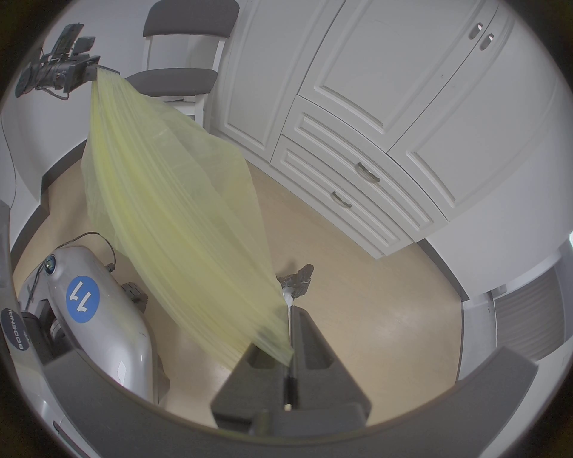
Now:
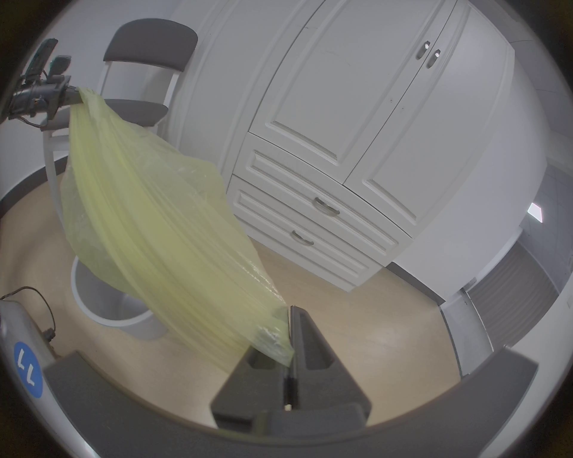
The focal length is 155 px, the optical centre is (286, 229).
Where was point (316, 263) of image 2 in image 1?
[351, 225]
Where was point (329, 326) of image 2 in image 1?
[351, 285]
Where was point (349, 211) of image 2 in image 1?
[389, 181]
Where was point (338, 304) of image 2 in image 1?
[364, 268]
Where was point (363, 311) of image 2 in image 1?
[387, 281]
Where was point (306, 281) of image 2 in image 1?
[339, 240]
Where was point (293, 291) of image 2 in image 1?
[325, 247]
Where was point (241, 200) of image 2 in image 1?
[288, 158]
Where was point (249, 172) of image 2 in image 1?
[297, 132]
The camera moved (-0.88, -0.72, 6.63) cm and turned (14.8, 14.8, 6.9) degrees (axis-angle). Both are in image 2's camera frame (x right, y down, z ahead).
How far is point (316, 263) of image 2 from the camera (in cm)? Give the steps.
In image 1: (351, 225)
Lens distortion: small
Corrected for the turn = (351, 225) rotated by (-14.8, -14.8, -6.9) degrees = (310, 260)
Parallax in x = 310 - 316 = -6 px, too small to triangulate
Depth: about 73.9 cm
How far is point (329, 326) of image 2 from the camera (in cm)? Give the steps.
In image 1: (351, 285)
Lens distortion: too large to triangulate
Depth: about 59.7 cm
